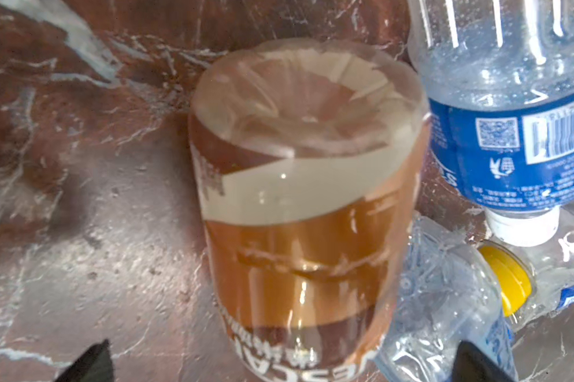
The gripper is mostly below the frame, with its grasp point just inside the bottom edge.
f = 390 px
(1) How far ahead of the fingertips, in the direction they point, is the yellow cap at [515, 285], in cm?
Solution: Measured along the approach axis, the fingertips are short of the yellow cap at [515, 285] by 7 centimeters.
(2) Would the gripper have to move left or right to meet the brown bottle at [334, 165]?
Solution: With the gripper as reference, the brown bottle at [334, 165] sits to the right.
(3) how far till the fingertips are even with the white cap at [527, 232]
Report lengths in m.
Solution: The remaining forward travel before the fingers are even with the white cap at [527, 232] is 0.08 meters.
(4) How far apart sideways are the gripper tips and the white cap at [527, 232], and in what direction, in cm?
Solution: The off-center distance of the white cap at [527, 232] from the gripper centerline is 11 centimeters to the right.
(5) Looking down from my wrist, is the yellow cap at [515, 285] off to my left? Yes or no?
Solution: No
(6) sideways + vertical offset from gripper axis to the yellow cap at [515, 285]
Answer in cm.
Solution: The sideways and vertical offset from the gripper's axis to the yellow cap at [515, 285] is 11 centimeters to the right and 5 centimeters down.
